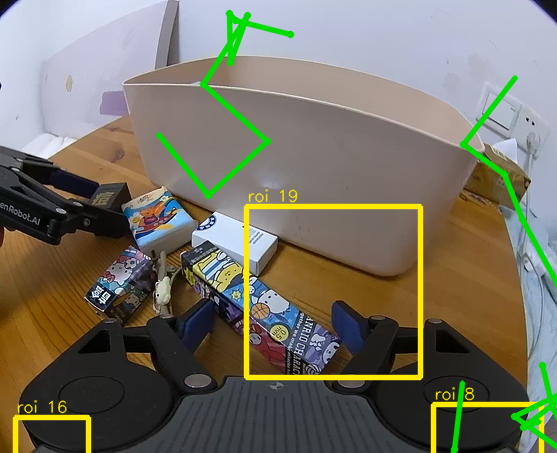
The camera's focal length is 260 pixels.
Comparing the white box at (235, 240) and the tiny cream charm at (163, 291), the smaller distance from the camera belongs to the tiny cream charm.
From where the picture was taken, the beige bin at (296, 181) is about 0.150 metres away.
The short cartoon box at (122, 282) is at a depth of 0.145 metres.
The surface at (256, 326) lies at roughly 0.135 metres from the camera.
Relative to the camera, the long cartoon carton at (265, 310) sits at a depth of 0.139 metres.
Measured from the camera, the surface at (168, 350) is 0.070 metres away.
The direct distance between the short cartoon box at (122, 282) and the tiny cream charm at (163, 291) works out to 0.031 metres.
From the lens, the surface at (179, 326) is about 0.099 metres away.
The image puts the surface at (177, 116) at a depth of 0.152 metres.
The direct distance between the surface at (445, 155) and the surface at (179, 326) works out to 0.142 metres.
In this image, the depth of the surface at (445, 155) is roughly 0.098 metres.
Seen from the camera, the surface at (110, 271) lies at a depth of 0.151 metres.
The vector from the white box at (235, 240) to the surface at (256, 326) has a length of 0.071 metres.
